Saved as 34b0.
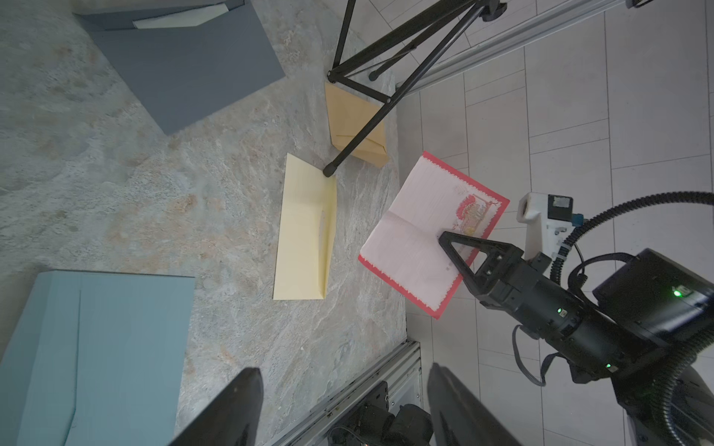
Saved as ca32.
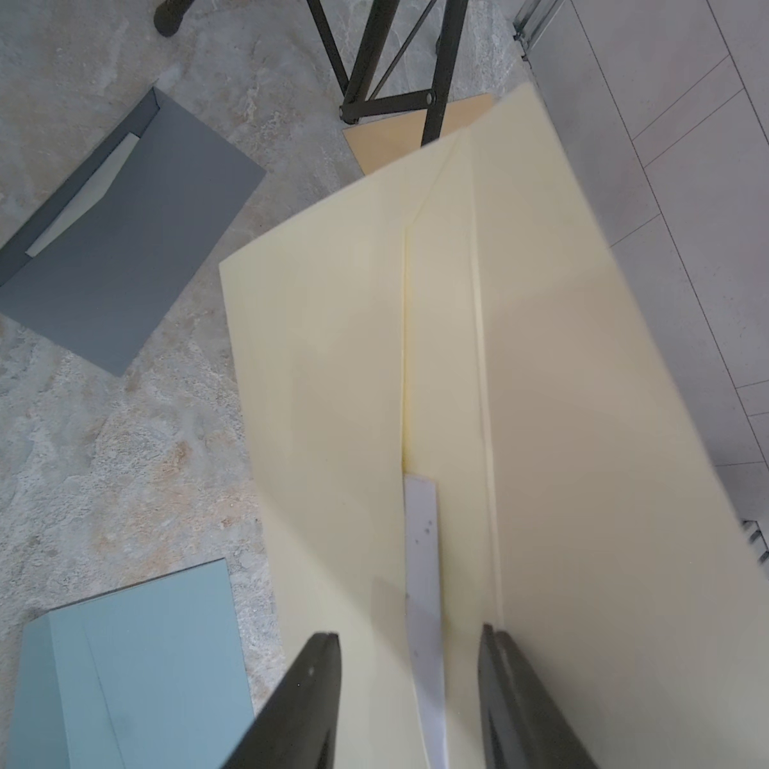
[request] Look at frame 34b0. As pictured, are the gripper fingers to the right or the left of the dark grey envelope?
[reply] right
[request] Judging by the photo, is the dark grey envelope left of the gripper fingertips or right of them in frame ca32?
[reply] left
